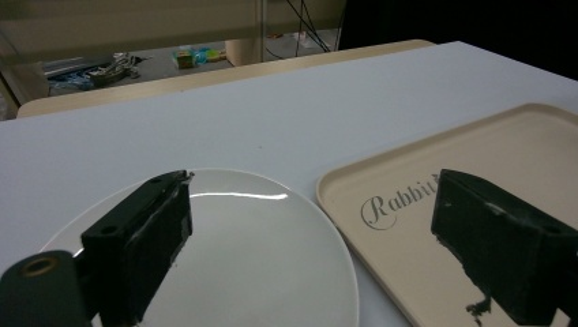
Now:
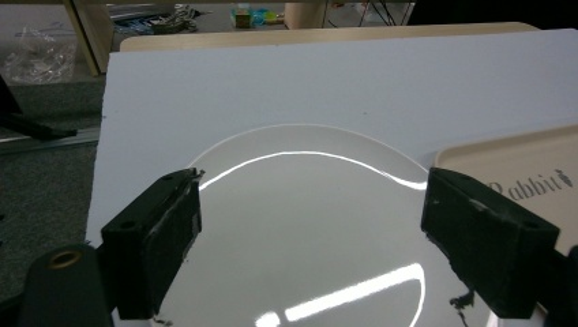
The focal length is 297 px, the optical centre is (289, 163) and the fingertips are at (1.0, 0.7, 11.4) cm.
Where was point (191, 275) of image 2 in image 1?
out of view
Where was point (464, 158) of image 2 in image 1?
[346, 179]
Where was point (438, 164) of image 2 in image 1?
[319, 190]
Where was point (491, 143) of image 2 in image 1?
[373, 159]
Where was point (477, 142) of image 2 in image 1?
[359, 160]
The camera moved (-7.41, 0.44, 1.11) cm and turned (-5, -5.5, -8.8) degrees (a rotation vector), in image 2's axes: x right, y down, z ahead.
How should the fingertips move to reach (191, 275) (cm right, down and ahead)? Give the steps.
Same point in image 1: out of view, so can't triangulate
Depth ≈ 16.6 cm
Right of the camera = (x - centre x) * depth / focal length = (191 - 289) * 16.6 / 297 = -5.5 cm
Down from the camera = (y - centre y) * depth / focal length = (275 - 163) * 16.6 / 297 = 6.3 cm
From the fingertips = (right, down, depth) - fingertips = (-5.5, 6.3, 16.6) - (1.0, 0.7, 11.4) = (-6.5, 5.6, 5.2) cm
Between the fingers? no
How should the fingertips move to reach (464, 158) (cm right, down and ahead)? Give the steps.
Same point in image 1: (346, 179)
Lens distortion: small
Without the rotation = (346, 179) rotated by (5, 5.5, 8.8) degrees = (375, 164)
Disparity in x = 375 - 464 = -89 px
Pixels from centre = 375 - 289 = 86 px
Depth = (focal length * move right - pixels from centre * move ahead) / disparity = (297 * (-7.41) - 86 * 1.11) / (-89) = (-2200.77 - 95.46) / (-89) = -2296.23 / (-89) = 25.8 cm
Right of the camera = (x - centre x) * depth / focal length = (464 - 289) * 25.8 / 297 = 15.2 cm
Down from the camera = (y - centre y) * depth / focal length = (158 - 163) * 25.8 / 297 = -0.4 cm
From the fingertips = (right, down, depth) - fingertips = (15.2, -0.4, 25.8) - (1.0, 0.7, 11.4) = (14.2, -1.1, 14.4) cm
Between the fingers? no
